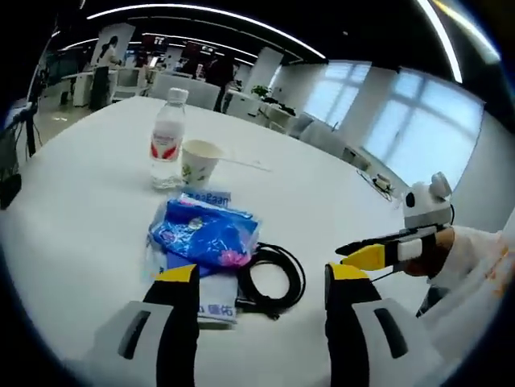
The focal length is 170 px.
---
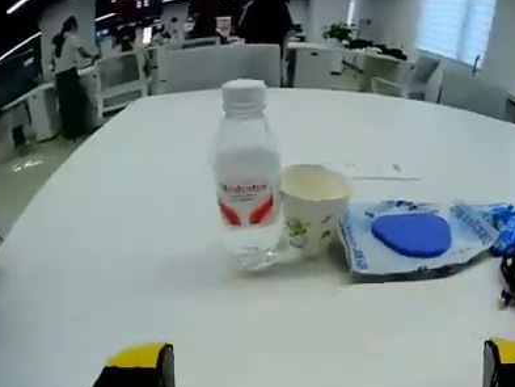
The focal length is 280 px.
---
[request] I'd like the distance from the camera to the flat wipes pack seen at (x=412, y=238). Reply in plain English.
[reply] The range from the camera to the flat wipes pack seen at (x=412, y=238) is 280 mm.
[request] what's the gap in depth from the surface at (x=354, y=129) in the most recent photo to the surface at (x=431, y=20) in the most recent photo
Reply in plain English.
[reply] The depth offset of the surface at (x=431, y=20) in the most recent photo relative to the surface at (x=354, y=129) in the most recent photo is 2324 mm.
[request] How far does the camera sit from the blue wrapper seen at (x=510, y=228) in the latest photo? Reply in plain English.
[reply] The blue wrapper seen at (x=510, y=228) in the latest photo appears at a camera distance of 272 mm.
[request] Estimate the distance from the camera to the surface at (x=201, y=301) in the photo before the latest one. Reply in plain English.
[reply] Seen from the camera, the surface at (x=201, y=301) in the photo before the latest one lies at a depth of 155 mm.
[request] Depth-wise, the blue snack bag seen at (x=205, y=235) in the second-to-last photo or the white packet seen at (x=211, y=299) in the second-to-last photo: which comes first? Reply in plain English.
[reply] The blue snack bag seen at (x=205, y=235) in the second-to-last photo and the white packet seen at (x=211, y=299) in the second-to-last photo differ in depth, and the closer of them is the white packet.
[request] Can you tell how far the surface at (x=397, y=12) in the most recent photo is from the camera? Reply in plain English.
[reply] The distance between the lens and the surface at (x=397, y=12) in the most recent photo is 3753 mm.
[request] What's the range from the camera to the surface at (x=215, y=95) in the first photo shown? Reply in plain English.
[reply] The estimated depth of the surface at (x=215, y=95) in the first photo shown from the camera is 957 mm.
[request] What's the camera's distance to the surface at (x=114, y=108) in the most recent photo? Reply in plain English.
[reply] The surface at (x=114, y=108) in the most recent photo sits 2207 mm from the camera.
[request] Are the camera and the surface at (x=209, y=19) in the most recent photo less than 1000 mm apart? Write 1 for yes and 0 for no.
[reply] 0
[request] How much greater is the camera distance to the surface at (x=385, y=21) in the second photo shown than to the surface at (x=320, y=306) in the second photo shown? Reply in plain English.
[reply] Seen from the camera, the surface at (x=385, y=21) in the second photo shown lies further off than the surface at (x=320, y=306) in the second photo shown by about 3966 mm.
